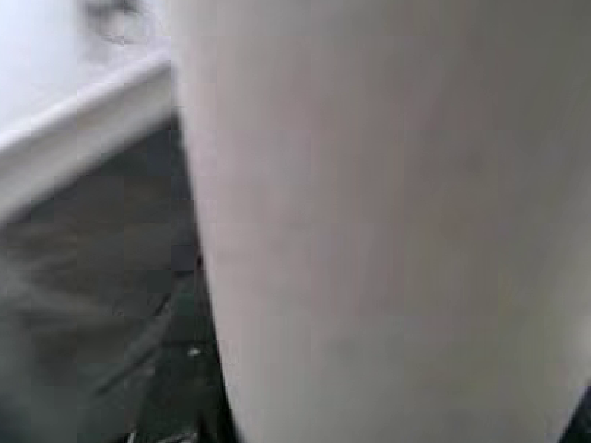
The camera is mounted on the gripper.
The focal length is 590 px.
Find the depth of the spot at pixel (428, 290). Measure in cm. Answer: It's about 4.9 centimeters away.
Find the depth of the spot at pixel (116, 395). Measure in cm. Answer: It's about 6.3 centimeters away.
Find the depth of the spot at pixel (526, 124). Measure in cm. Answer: It's about 4.0 centimeters away.
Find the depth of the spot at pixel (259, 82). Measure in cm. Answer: It's about 4.3 centimeters away.
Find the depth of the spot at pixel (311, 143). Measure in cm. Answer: It's about 4.3 centimeters away.
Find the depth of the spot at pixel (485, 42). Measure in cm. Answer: It's about 3.8 centimeters away.
